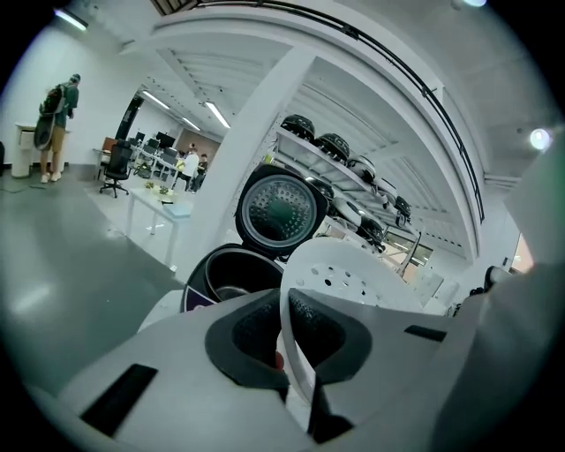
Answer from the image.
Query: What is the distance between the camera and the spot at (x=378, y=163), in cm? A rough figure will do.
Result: Approximately 212 centimeters.
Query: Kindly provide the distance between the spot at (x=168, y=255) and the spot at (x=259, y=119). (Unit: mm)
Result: Somewhere around 1575 millimeters.
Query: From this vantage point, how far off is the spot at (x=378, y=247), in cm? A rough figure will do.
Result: 115 centimeters.
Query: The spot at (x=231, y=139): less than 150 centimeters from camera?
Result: Yes.
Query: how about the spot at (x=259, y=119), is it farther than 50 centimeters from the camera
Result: Yes.
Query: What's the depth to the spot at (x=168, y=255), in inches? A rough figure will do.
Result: I'd estimate 47 inches.
